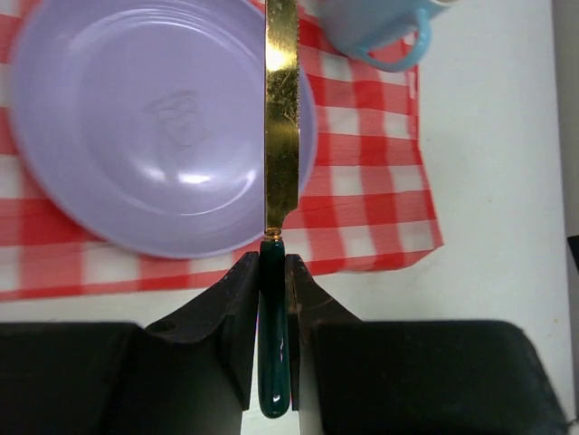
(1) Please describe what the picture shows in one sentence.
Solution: A black gripper holds a knife with a golden blade and a dark green handle above a white surface, on which a purple plate and a light blue mug rest on a red and white checkered cloth.
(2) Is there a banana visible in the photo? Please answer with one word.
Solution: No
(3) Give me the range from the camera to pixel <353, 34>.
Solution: 298 millimeters
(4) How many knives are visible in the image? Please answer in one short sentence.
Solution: There is one knife visible.
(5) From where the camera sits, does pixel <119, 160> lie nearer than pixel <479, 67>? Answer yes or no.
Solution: yes
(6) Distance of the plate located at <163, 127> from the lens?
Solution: 249 millimeters
